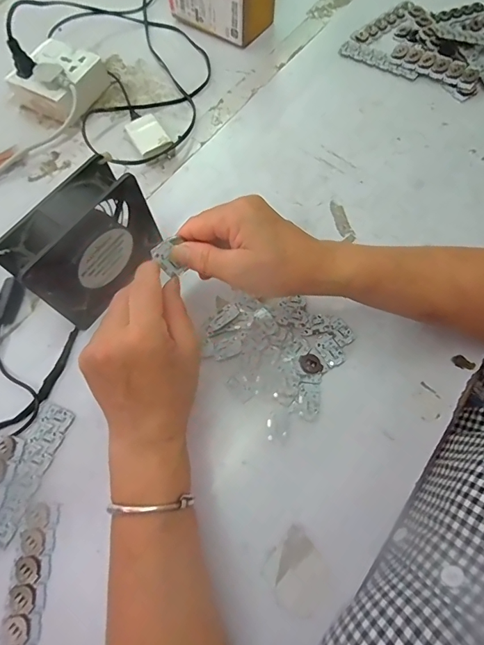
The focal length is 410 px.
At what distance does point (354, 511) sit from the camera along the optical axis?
33.8 cm

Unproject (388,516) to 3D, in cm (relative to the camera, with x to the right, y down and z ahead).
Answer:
(11.4, 15.0, 33.5)

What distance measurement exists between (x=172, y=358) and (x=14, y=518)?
205 millimetres

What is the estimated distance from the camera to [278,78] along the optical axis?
504mm

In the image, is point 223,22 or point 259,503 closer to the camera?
point 259,503

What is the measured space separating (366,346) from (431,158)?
0.789 feet

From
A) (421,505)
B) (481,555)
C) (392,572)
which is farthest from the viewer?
(421,505)

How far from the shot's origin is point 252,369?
37.3 cm

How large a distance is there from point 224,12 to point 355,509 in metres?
0.58

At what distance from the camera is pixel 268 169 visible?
0.45 meters

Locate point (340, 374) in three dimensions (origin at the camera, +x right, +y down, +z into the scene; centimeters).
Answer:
(8.8, 4.5, 37.0)

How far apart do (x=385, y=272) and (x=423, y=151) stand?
0.24m

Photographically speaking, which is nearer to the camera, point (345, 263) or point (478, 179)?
point (345, 263)

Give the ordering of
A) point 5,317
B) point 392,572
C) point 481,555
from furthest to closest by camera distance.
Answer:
point 5,317
point 392,572
point 481,555

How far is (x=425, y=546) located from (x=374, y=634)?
2.51 inches

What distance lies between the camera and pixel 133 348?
0.847 feet

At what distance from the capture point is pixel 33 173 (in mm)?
469

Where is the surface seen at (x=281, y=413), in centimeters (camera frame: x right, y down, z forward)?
(3.4, 7.6, 36.0)

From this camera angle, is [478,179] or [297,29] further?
[297,29]

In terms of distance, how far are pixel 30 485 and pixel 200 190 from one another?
325mm

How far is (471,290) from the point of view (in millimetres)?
301

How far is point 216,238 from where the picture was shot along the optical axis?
30.0 centimetres

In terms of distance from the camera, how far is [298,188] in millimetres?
443
